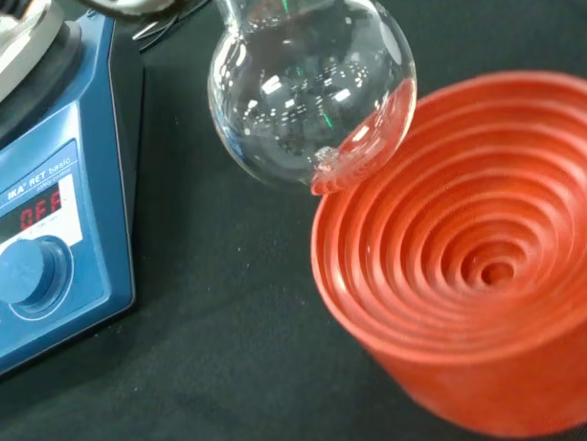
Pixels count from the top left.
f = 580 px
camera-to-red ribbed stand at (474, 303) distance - 6.6 inches
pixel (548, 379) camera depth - 5.5 inches
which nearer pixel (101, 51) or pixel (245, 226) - Pixel (245, 226)
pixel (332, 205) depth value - 7.5 inches
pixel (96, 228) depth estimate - 10.9 inches
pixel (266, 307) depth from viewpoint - 9.6 inches
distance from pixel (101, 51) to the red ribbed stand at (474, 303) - 11.8 inches
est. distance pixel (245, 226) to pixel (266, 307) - 2.1 inches
